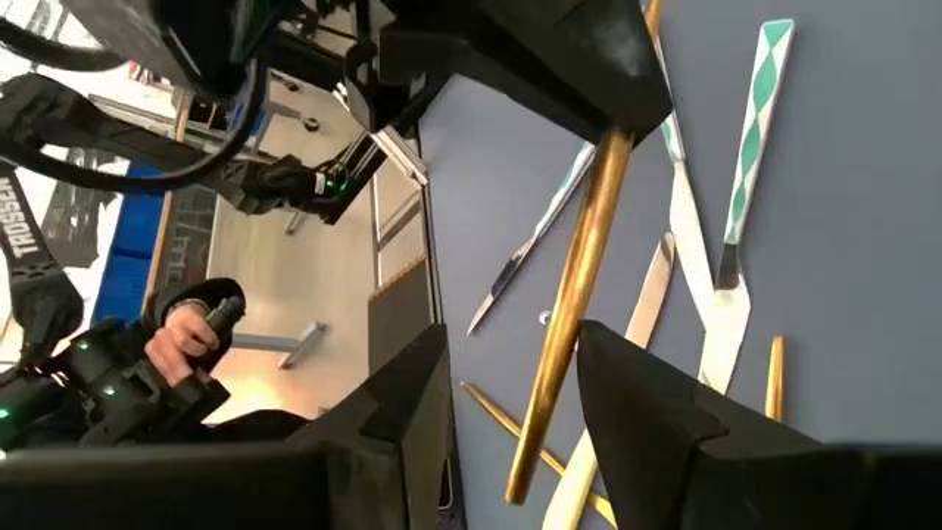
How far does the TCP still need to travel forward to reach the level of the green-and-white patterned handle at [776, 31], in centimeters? 17.8 cm
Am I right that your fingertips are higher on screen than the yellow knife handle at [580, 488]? Yes
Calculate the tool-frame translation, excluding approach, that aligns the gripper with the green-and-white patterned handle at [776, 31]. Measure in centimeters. Right 15.1 cm, up 8.5 cm
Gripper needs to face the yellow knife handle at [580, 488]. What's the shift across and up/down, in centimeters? Right 5.9 cm, down 17.6 cm
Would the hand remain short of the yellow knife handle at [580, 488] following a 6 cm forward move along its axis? Yes
